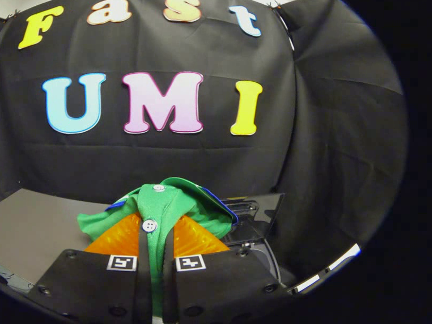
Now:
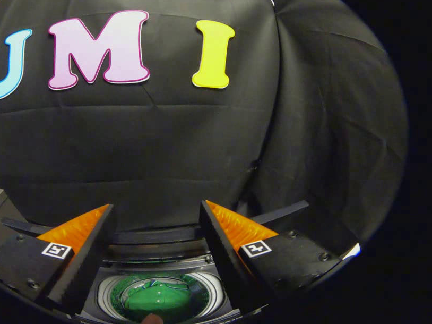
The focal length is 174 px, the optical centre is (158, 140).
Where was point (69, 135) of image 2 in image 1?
[138, 168]
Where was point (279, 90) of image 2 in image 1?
[293, 131]
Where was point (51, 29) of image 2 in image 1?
[124, 79]
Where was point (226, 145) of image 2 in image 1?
[252, 176]
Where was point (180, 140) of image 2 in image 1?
[220, 173]
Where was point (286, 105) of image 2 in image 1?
[297, 144]
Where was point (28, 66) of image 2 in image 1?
[104, 109]
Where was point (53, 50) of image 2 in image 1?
[129, 100]
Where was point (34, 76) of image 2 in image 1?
[110, 118]
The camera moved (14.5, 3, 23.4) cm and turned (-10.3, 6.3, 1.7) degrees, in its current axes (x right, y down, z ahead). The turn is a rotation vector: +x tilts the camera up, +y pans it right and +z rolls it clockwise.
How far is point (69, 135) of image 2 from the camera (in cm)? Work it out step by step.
Match in image 1: (138, 168)
Lens distortion: too large to triangulate
Estimated depth ≈ 58.1 cm
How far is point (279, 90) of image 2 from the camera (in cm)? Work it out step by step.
Match in image 1: (293, 131)
Lens distortion: too large to triangulate
Estimated depth ≈ 60.7 cm
